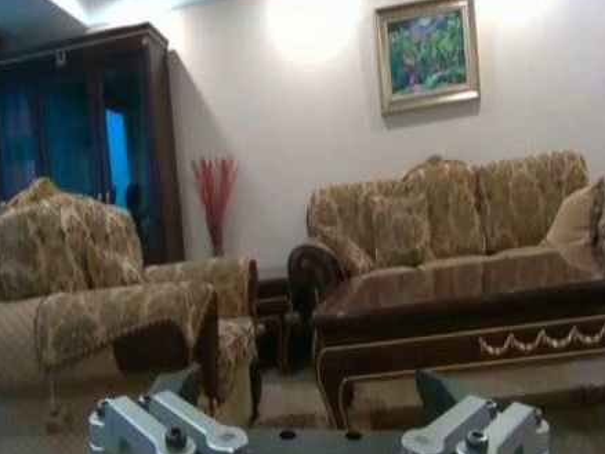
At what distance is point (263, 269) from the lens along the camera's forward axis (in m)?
3.734

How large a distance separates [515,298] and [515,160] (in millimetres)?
2033

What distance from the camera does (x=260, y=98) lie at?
12.674ft

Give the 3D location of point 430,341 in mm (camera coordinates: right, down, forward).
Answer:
(482, 324, 1706)

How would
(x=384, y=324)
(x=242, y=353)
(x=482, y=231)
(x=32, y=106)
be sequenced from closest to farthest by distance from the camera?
(x=384, y=324)
(x=242, y=353)
(x=482, y=231)
(x=32, y=106)

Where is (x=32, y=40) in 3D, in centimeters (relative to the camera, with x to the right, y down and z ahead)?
(-253.7, -131.4, 410.9)

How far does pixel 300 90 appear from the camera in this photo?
382.9 cm

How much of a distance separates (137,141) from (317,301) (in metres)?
1.851

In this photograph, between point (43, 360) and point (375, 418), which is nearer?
point (43, 360)

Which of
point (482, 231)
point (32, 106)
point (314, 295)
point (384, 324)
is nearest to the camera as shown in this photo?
point (384, 324)

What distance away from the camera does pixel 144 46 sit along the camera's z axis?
11.511 ft

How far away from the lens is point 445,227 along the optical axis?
3392mm

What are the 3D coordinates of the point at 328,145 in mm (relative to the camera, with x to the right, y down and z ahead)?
(215, -521, 3809)

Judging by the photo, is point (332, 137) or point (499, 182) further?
point (332, 137)

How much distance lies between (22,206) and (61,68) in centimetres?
226.5

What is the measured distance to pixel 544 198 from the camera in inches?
129.91

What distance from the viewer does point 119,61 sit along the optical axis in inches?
139.80

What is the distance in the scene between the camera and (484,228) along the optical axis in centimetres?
337.4

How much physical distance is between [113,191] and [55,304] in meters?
2.235

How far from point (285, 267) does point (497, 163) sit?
172.9cm

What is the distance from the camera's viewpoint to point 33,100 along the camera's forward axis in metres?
3.657

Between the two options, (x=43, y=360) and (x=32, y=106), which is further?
(x=32, y=106)

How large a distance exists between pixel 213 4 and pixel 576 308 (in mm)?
3325
